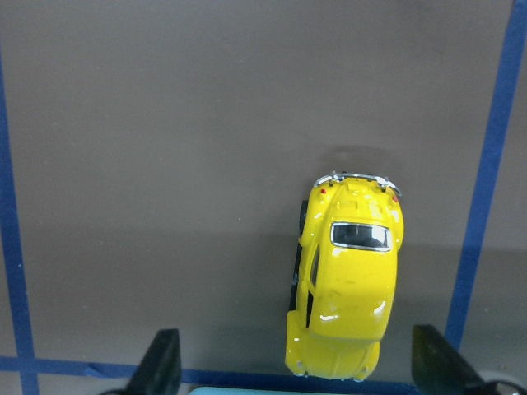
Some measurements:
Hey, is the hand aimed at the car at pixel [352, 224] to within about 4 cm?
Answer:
Nope.
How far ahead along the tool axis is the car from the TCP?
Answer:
The axial distance from the jaws to the car is 1.0 cm.
